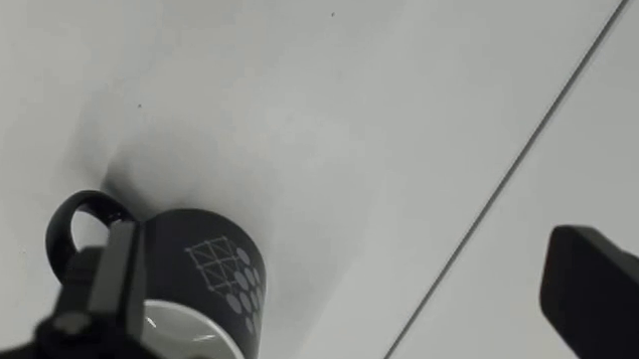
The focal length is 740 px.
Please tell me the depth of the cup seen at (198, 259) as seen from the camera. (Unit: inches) 13.4 inches
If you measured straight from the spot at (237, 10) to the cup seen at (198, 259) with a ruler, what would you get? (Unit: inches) 4.8 inches
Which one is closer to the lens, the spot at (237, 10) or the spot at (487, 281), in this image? the spot at (237, 10)
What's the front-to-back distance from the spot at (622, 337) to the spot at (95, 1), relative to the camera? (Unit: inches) 8.2 inches
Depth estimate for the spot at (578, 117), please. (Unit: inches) 14.8 inches
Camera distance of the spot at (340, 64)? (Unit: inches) 14.4 inches
